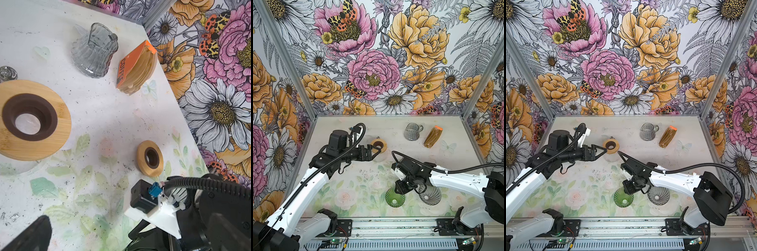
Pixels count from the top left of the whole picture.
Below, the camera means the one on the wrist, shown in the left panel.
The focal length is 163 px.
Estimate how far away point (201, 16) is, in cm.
66.2
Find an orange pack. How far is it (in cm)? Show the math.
Pixel: (136, 67)
Edge pixels: (117, 88), (154, 48)
Size in the image = √((154 − 117)² + (88 − 48)²) = 54 px
Physical size ≈ 16.3 cm
Depth = focal length × physical size ÷ size in the image = 163 × 16.3 ÷ 54 = 49.2 cm
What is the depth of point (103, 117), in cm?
43.5
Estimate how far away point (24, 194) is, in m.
0.274
